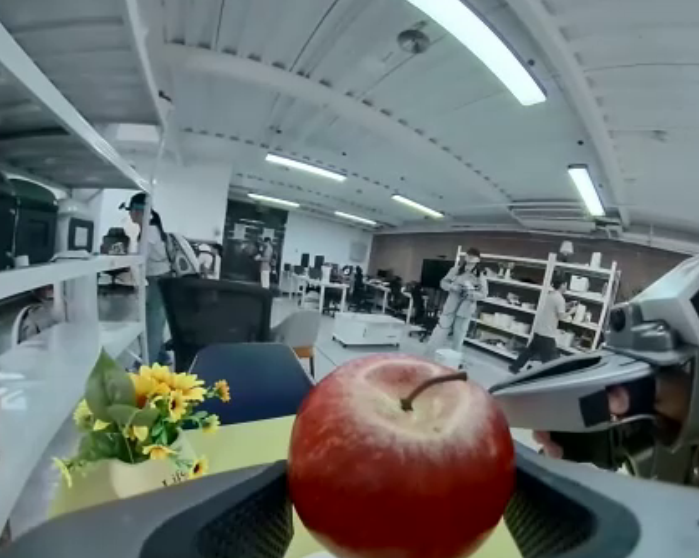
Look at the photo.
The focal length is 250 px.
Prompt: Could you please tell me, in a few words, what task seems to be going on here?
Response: Gripping a piece of fruit

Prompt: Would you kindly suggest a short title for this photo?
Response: Gripper at Work in a Busy Workshop

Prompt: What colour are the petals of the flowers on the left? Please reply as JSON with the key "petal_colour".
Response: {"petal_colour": "yellow"}

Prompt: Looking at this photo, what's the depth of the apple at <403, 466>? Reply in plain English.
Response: Somewhere near 0.04 metres.

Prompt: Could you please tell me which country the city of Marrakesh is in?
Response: Morocco

